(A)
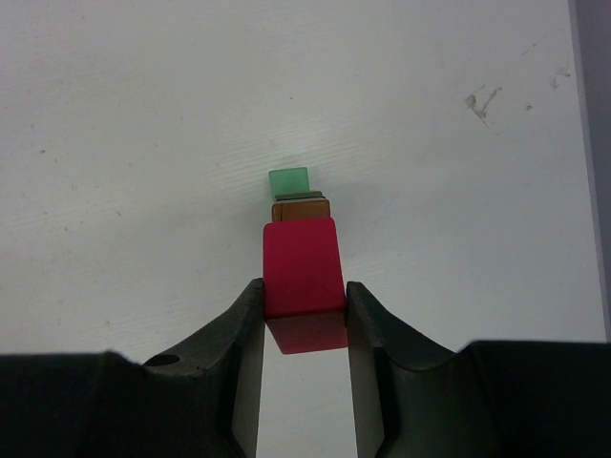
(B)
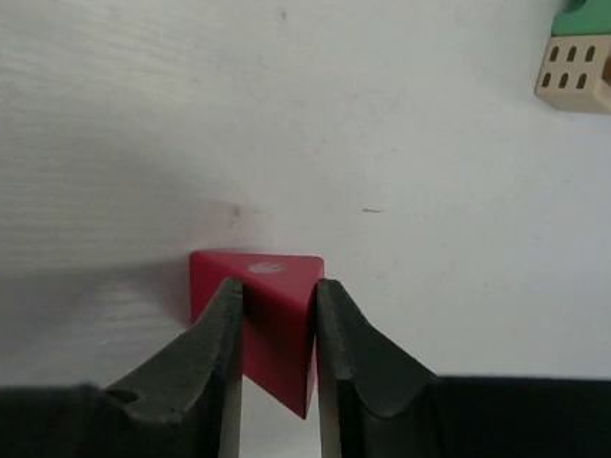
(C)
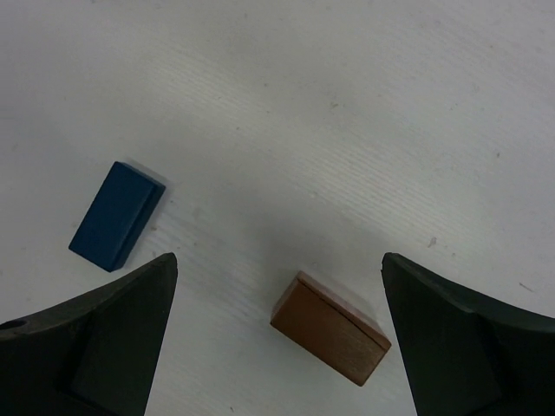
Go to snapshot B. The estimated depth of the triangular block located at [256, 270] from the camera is 152 millimetres.
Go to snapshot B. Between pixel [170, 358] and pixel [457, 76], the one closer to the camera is pixel [170, 358].
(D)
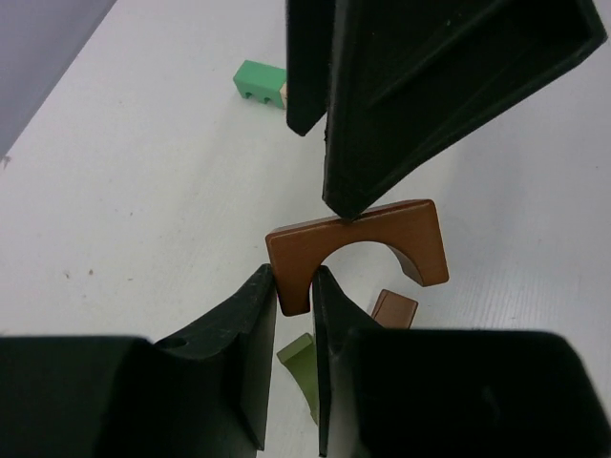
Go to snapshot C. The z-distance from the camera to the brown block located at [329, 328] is 177 millimetres.
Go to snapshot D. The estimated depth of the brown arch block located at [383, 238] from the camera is 137 millimetres.
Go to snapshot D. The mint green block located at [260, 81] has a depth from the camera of 399 millimetres.
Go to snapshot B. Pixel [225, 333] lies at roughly 106 millimetres from the camera.
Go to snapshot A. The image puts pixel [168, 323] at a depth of 322 millimetres.
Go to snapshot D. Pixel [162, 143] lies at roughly 427 millimetres from the camera.
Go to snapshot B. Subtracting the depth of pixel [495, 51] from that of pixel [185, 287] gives -68 millimetres.
